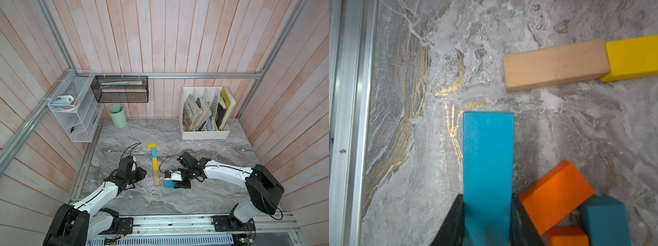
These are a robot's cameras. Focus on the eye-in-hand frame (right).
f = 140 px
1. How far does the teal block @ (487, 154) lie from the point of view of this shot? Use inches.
3.3 in.
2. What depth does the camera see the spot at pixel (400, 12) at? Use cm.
15.7 cm.
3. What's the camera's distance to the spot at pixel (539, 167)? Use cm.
13.6 cm.
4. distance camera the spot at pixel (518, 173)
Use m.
0.136 m.
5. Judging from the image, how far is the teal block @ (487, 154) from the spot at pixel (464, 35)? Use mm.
128 mm.
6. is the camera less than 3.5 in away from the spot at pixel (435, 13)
Nope.
